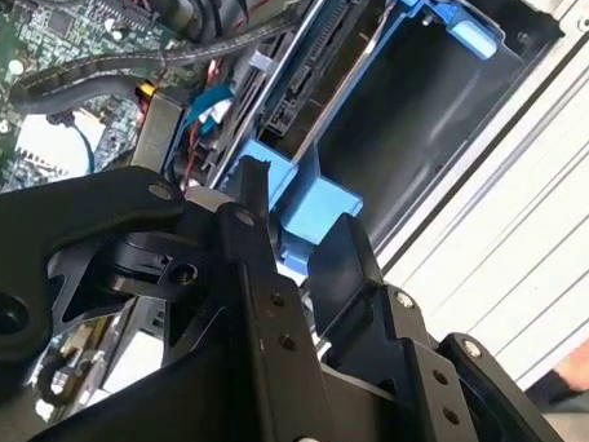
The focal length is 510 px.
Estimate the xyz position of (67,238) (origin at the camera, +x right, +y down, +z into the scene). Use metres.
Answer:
(-0.038, 0.003, 0.084)

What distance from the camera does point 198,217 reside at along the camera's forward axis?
116 millimetres

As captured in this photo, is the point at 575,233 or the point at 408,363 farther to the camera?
the point at 575,233

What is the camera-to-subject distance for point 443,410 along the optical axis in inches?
3.49

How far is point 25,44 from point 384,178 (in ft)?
0.744

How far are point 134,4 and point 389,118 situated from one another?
0.509 feet

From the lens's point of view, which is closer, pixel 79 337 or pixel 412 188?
pixel 412 188

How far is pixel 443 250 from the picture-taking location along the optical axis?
1.289ft

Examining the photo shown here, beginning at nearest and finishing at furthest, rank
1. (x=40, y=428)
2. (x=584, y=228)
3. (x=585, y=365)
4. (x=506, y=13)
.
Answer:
(x=40, y=428)
(x=506, y=13)
(x=584, y=228)
(x=585, y=365)

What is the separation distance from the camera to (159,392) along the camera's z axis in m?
0.073

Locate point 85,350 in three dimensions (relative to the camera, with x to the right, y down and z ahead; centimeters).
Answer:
(-15.4, 9.6, 37.0)

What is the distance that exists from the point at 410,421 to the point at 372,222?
0.451 ft

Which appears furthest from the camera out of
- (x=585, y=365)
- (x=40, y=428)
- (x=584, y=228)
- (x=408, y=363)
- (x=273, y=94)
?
(x=585, y=365)

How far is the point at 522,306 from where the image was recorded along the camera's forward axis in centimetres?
41.9

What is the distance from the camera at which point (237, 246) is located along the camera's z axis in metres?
0.105

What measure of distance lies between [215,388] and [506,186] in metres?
0.334

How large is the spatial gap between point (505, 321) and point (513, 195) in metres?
0.117

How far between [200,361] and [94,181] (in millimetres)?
44

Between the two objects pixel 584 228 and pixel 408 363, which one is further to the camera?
pixel 584 228

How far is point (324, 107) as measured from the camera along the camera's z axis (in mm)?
186

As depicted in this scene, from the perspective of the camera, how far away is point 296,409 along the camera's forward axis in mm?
72

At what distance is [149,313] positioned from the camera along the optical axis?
22.5 cm

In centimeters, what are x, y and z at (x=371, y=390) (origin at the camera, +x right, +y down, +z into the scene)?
(1.4, 3.2, 9.6)
